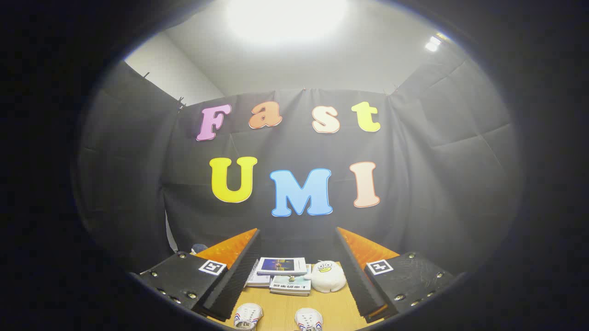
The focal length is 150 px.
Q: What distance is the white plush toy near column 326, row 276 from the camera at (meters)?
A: 0.459 meters or so.
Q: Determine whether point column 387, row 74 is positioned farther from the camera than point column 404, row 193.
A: Yes
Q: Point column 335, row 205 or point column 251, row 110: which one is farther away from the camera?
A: My answer is point column 251, row 110.
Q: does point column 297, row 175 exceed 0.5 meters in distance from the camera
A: Yes
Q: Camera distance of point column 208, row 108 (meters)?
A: I'd say 1.055 meters.
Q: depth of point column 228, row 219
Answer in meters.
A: It's roughly 0.863 meters from the lens.
